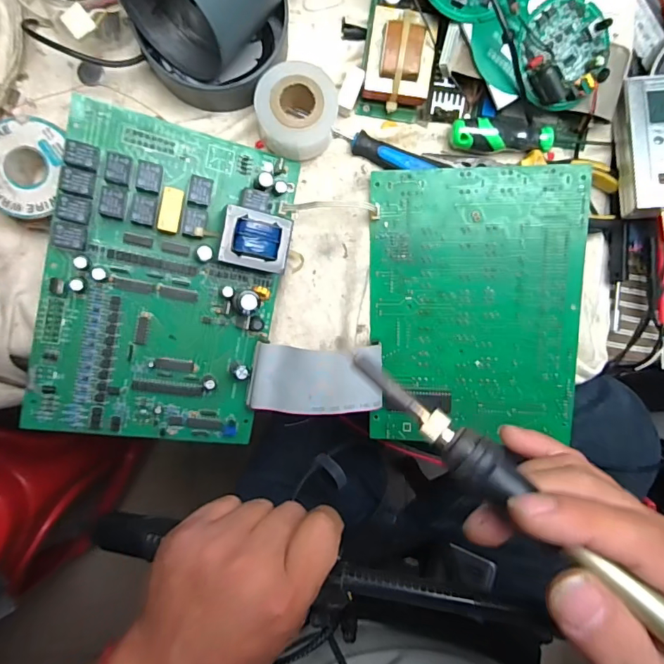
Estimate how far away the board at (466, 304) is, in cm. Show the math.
Endpoints: (486, 167), (488, 436)
True size ≈ 21.1 cm
Size in pixels = sqrt((488 - 486)^2 + (436 - 167)^2) = 269 px
Focal length ≈ 460 px
Distance from the camera = focal length * true size / size in pixels = 460 * 21.1 / 269 = 36.1 cm
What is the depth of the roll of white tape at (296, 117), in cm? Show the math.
Endpoints: (295, 60), (296, 161)
True size ≈ 7.5 cm
Size in pixels = sqrt((296 - 295)^2 + (161 - 60)^2) = 101 px
Distance from the camera = focal length * true size / size in pixels = 460 * 7.5 / 101 = 34.2 cm
